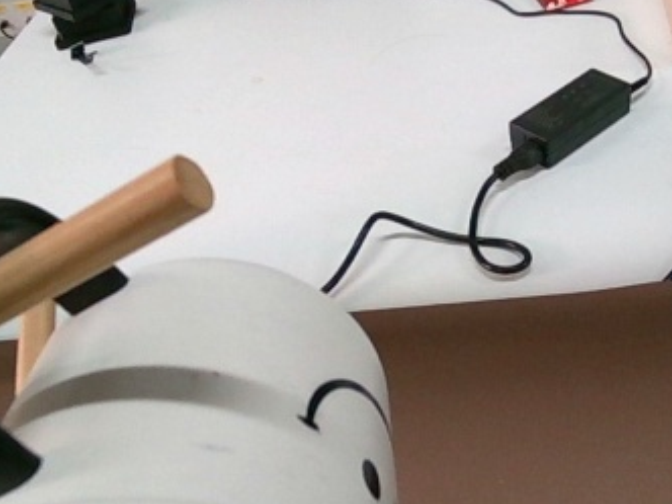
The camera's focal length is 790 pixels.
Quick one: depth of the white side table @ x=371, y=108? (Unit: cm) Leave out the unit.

75.4

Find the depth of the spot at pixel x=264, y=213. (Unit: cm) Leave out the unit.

67.0

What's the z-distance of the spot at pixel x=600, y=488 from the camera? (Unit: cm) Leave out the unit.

41.6

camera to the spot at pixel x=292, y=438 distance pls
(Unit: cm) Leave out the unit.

14.2

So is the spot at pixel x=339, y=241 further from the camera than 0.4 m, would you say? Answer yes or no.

Yes

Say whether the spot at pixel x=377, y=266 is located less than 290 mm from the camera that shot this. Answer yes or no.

No

